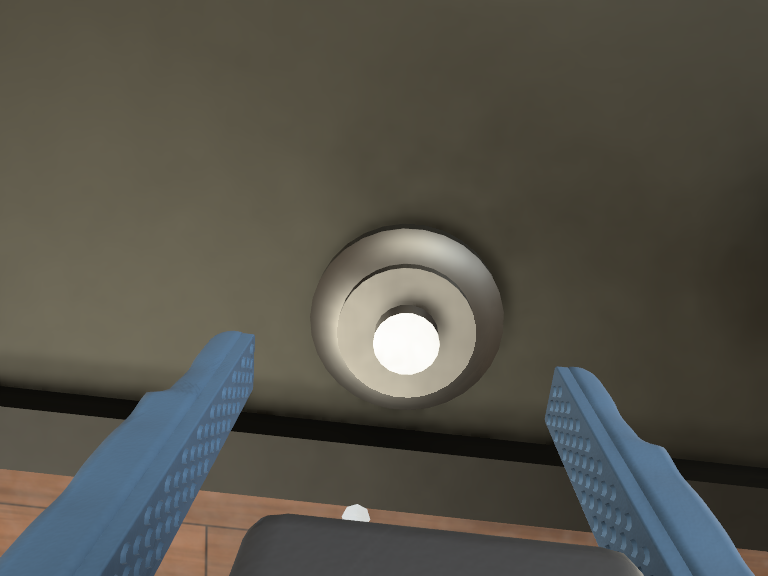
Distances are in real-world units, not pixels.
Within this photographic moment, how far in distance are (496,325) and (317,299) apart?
70 millimetres

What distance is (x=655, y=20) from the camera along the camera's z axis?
0.211 m

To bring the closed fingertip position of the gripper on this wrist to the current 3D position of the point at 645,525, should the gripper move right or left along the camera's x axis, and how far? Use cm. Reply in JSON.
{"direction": "right", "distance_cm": 3.9}

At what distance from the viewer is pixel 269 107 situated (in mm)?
225

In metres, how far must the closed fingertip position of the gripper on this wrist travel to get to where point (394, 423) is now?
0.101

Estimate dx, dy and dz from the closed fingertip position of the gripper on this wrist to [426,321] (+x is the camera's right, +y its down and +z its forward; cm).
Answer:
(1.0, -1.3, 4.9)

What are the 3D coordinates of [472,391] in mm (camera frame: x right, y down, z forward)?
(37, 44, 256)

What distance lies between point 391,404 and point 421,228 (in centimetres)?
7.3

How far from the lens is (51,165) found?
23.4 cm

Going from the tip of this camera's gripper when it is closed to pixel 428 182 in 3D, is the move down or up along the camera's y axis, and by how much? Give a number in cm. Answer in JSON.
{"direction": "up", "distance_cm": 6.5}

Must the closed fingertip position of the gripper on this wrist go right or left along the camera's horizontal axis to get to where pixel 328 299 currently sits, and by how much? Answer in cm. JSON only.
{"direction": "left", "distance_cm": 2.6}

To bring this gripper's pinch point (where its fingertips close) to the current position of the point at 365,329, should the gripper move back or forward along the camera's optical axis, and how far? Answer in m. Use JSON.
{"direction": "forward", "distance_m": 0.060}

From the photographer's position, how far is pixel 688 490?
113 mm

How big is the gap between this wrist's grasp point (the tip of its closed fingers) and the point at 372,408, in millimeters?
98

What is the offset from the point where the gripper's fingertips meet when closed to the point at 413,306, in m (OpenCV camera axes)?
(0.006, -0.018, 0.056)

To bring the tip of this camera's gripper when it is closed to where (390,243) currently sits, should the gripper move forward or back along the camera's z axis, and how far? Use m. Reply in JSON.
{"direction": "forward", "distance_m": 0.059}

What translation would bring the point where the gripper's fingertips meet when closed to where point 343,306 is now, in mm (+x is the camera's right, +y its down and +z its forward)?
(-20, -18, 58)

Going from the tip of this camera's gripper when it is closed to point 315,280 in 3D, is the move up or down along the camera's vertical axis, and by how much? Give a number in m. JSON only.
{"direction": "up", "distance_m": 0.028}

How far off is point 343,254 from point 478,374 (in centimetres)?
7.2

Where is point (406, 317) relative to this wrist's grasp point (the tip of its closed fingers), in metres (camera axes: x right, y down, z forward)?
(0.003, -0.014, 0.049)
